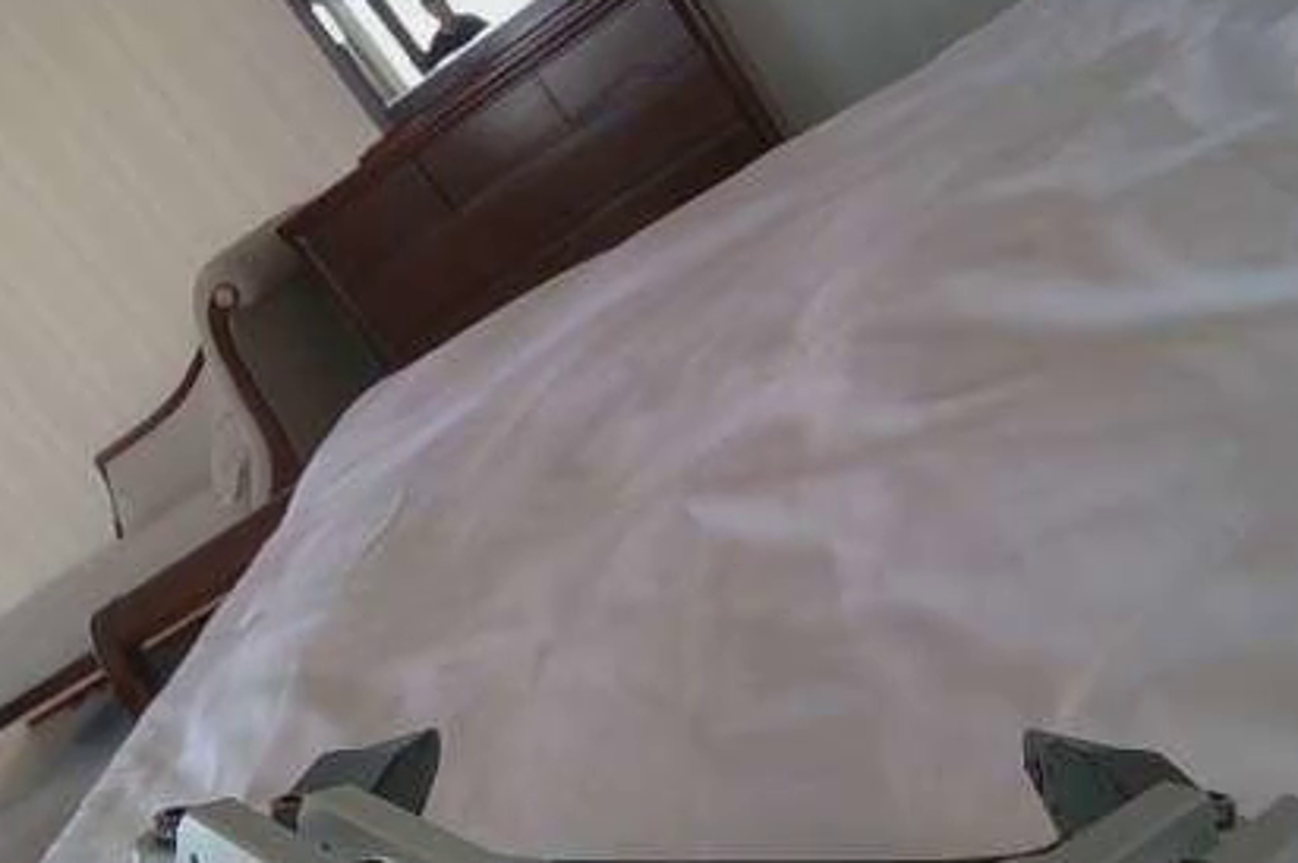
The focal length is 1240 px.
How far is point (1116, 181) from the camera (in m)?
0.67
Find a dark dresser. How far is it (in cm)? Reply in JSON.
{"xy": [574, 133], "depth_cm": 292.2}
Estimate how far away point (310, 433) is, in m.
3.10
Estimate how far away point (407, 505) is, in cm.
100.4
